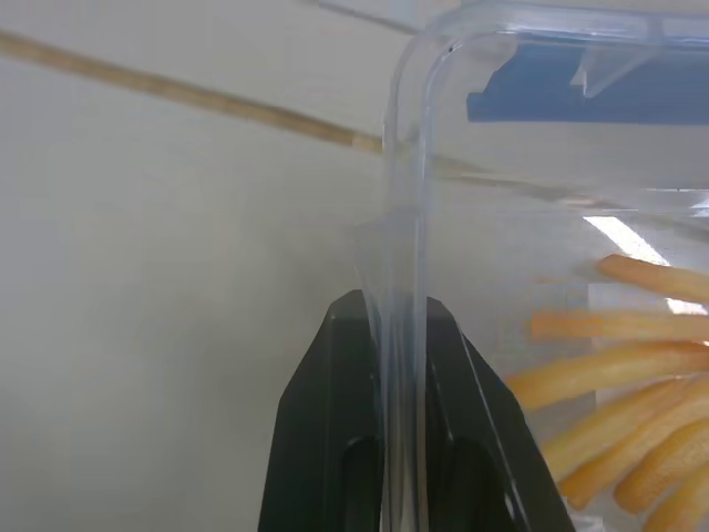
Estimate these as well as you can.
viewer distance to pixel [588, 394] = 4.8 inches
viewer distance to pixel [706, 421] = 4.7 inches
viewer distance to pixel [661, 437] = 4.6 inches
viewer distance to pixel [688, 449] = 4.6 inches
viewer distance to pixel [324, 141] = 6.2 inches
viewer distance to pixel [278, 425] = 2.4 inches
